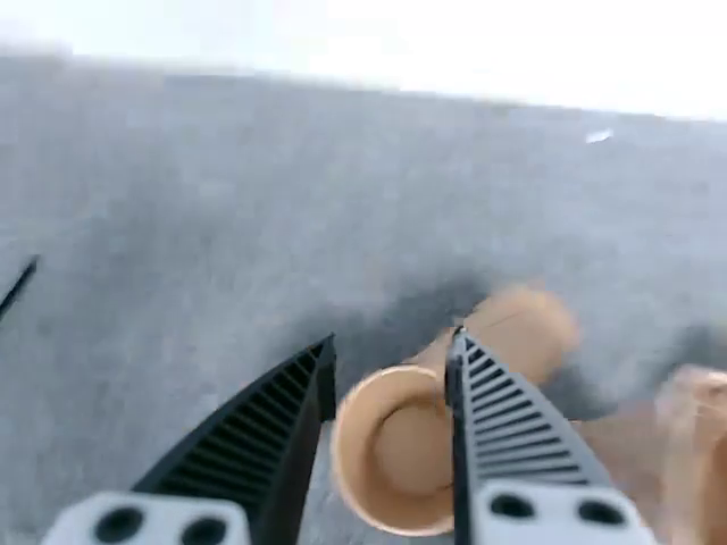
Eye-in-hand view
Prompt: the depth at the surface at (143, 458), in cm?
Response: That's 32.0 cm.

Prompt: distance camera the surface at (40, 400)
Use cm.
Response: Close to 33.8 cm.

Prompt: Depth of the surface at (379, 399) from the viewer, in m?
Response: Its depth is about 0.279 m.

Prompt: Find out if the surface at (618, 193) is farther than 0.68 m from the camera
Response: No

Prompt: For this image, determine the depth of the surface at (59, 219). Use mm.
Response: The depth is 377 mm.

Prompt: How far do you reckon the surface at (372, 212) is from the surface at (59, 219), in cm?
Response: Estimated: 22.9 cm.

